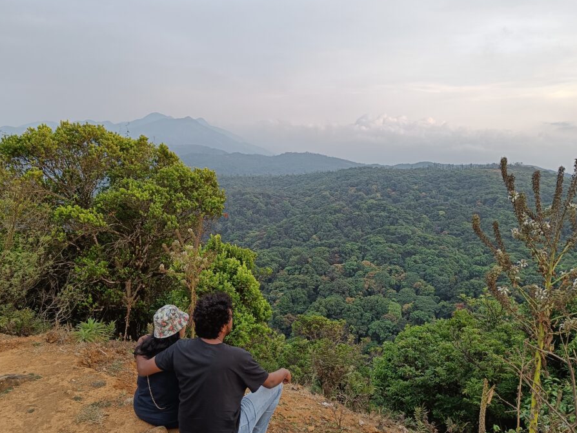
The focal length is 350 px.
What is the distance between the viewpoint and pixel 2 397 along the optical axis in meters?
3.39

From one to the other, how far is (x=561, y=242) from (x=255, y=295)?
707 centimetres

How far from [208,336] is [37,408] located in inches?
88.8

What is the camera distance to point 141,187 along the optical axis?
899cm

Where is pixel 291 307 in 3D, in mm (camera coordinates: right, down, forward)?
(319, 10430, 39506)

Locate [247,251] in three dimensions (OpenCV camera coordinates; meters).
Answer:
(-1.27, 1.09, 10.74)

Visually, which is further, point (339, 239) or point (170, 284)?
point (339, 239)

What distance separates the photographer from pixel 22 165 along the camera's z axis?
8.70 metres

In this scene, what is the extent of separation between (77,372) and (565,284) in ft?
16.9

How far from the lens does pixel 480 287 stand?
1503 inches

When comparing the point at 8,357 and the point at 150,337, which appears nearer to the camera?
the point at 150,337

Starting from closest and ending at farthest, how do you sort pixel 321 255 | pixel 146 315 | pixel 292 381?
pixel 292 381 → pixel 146 315 → pixel 321 255

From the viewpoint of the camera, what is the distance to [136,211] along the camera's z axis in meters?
8.80

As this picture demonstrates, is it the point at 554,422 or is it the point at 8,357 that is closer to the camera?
the point at 554,422

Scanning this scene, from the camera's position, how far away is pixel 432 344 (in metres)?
10.9

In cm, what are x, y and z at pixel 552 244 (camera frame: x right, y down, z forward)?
(214, 23, 286)

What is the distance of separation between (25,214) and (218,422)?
671 centimetres

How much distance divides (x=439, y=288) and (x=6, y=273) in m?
45.8

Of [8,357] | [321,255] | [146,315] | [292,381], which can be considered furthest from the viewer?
[321,255]

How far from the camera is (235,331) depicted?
8582 millimetres

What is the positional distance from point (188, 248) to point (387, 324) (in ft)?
105

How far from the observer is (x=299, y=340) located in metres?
17.3

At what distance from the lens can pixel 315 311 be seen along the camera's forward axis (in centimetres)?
3612
